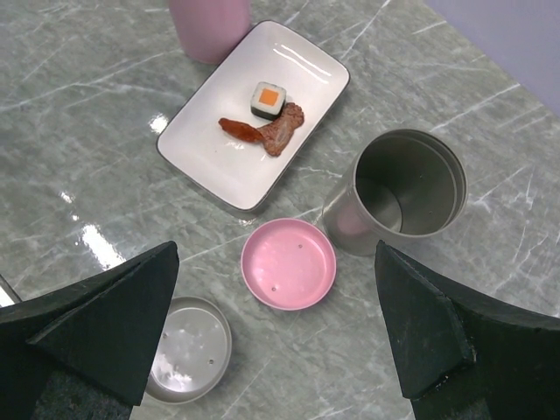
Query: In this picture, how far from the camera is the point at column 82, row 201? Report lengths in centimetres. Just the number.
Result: 43.3
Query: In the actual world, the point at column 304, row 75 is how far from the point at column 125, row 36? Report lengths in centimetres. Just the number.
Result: 26.7
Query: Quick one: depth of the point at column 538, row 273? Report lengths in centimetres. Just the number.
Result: 45.5
